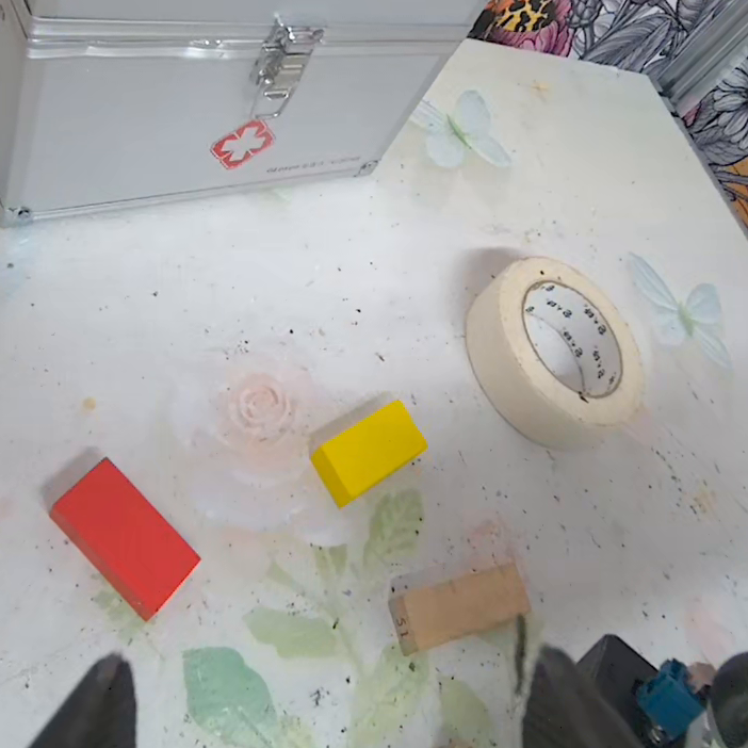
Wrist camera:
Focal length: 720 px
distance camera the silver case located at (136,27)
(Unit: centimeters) 29.8 cm.
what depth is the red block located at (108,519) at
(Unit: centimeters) 30.5 cm.
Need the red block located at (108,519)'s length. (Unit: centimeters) 6.0 cm.
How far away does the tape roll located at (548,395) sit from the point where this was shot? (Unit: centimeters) 42.8 cm.
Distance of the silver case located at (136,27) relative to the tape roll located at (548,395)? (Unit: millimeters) 294 mm.
